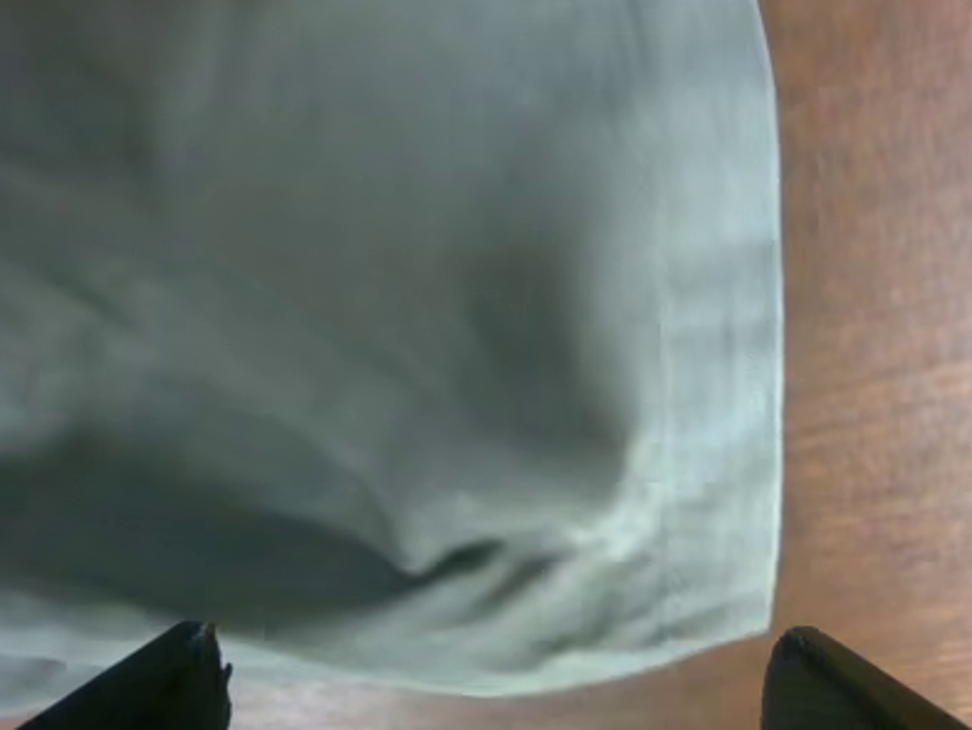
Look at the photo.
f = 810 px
Compute the x-y correction (end-effector frame, no approach) needed to point the gripper at the fabric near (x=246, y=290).
A: 0.05 meters to the left, 0.02 meters down
B: 0.05 meters to the right, 0.02 meters up
C: 0.05 meters to the right, 0.02 meters down
D: 0.05 meters to the left, 0.02 meters up
=> D
How far past the fingertips, in the pointing direction, is the fabric?
A: 0.03 meters
B: 0.07 meters
C: 0.04 meters
=> B
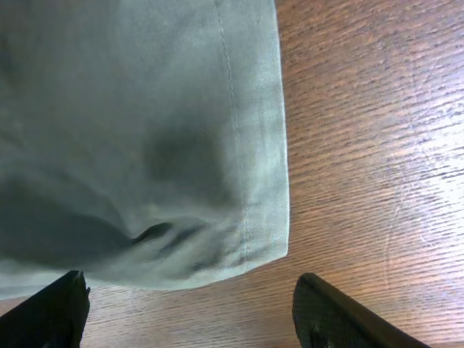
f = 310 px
Compute the x-y correction (end-effector frame, no approach) needed to point the gripper at the fabric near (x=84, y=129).
A: 0.05 meters to the right, 0.03 meters down
B: 0.05 meters to the right, 0.03 meters up
C: 0.05 meters to the left, 0.03 meters up
D: 0.05 meters to the left, 0.03 meters down
=> C
How far past the fingertips, in the pointing direction, is the fabric?
A: 0.06 meters
B: 0.13 meters
C: 0.03 meters
D: 0.27 meters
=> A
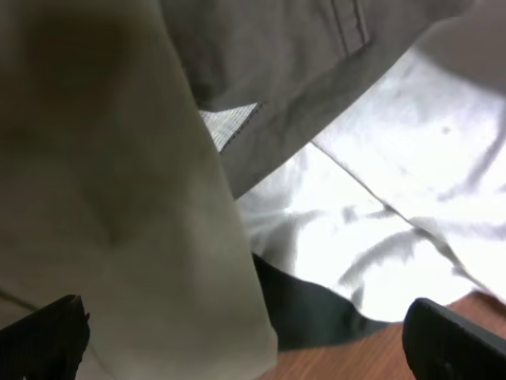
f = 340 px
Compute the x-y correction (end-effector frame, no approach) needed to point the gripper at the fabric near (x=36, y=58).
A: 0.06 meters to the right, 0.06 meters down
B: 0.06 meters to the left, 0.06 meters down
C: 0.06 meters to the left, 0.06 meters up
D: 0.06 meters to the right, 0.06 meters up
=> C
How far past the fingertips, in the pointing direction, is the fabric near (x=36, y=58)?
A: 0.06 meters
B: 0.16 meters
C: 0.09 meters
D: 0.03 meters
=> D
